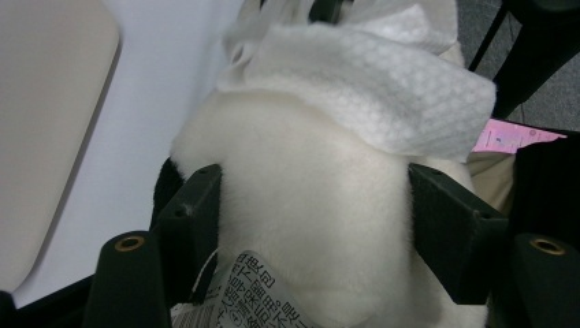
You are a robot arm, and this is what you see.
Which object, the point at (138, 21) or the printed tag at pixel (256, 298), has more distance to the camera?

the point at (138, 21)

Distance of the point at (438, 299) from the lens? Roughly is fine. Spell it out.

three inches

How far back from the lens is the point at (461, 280)? Roughly is fine. Spell it out.

three inches

The point at (55, 25) is how far from the camera? Roughly is fine. Spell it out.

eight inches

Please determine whether the point at (49, 242) is closer to the camera than the point at (391, 114). Write 1 for yes and 0 for no.

0

So how far away from us is the point at (382, 268) in this picture? Roughly is fine. Spell it out.

three inches

Between the printed tag at pixel (256, 298) and the point at (438, 299), what's the distance? Roughly is fine. Spell it out.

two inches

